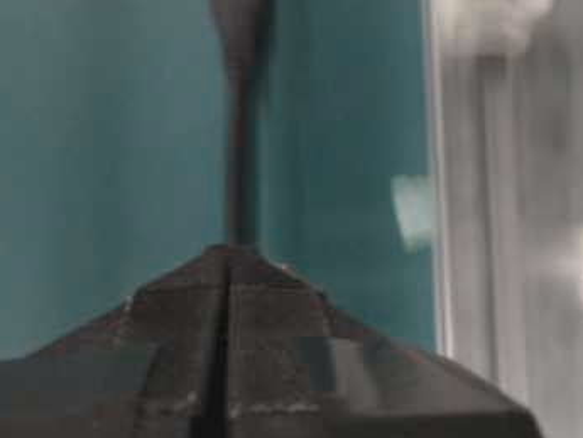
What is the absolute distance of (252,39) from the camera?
308mm

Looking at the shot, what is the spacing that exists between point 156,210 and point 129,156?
0.017m

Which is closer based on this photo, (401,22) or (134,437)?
(134,437)

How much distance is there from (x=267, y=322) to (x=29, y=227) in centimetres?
20.8

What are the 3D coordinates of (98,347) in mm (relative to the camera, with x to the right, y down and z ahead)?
(-19, 12, 106)

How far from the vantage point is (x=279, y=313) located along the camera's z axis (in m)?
0.120

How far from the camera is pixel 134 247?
31.3cm

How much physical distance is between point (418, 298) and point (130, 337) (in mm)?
206

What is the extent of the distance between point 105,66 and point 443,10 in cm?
9.7

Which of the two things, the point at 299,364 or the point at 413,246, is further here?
the point at 413,246

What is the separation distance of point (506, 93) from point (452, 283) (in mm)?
51

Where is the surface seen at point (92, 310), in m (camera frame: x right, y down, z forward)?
(-0.057, 0.026, 0.313)

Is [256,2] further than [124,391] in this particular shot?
Yes

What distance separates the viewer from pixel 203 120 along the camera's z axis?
31.3cm

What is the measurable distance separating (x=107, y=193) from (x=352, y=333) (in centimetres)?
21.1

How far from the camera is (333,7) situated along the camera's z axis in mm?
312

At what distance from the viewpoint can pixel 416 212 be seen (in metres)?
0.306

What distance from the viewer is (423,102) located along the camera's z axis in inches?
12.07

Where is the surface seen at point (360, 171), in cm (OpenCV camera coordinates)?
(1.9, -1.3, 31.0)

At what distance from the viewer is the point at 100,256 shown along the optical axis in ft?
1.028

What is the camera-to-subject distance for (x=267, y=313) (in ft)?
0.402
